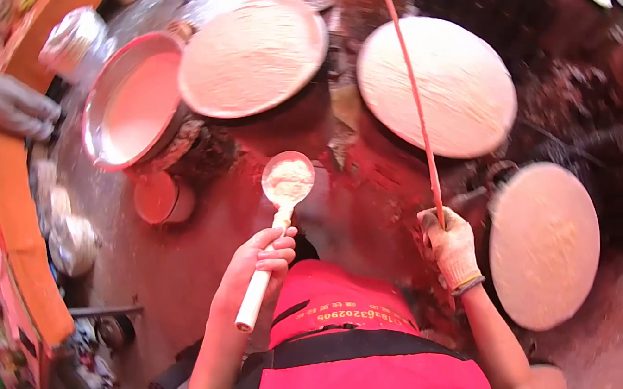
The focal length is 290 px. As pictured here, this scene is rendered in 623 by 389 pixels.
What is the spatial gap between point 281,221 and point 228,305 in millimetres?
155

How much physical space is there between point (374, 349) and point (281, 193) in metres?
0.306

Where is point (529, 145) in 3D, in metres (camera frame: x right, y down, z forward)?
(1.097, -0.264, 1.123)

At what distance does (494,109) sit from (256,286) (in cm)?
60.5

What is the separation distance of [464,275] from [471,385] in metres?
0.182

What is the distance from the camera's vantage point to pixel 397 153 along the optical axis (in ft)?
2.083

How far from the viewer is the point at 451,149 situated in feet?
1.741

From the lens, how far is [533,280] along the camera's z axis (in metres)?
0.453

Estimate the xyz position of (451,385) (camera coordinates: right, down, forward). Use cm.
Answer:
(12.2, 17.5, 19.2)

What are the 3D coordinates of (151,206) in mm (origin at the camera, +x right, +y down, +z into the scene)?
(-783, 54, 1232)

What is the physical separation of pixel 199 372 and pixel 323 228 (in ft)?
3.476

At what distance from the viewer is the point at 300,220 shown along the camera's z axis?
130.8 cm

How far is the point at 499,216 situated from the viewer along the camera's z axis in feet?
1.609

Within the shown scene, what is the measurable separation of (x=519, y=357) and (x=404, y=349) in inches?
8.89

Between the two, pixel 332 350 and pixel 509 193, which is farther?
pixel 509 193

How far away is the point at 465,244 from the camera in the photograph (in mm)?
366

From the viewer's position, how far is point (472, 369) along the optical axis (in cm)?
22.3

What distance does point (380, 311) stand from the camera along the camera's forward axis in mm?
434

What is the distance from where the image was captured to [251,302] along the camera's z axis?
0.288 metres
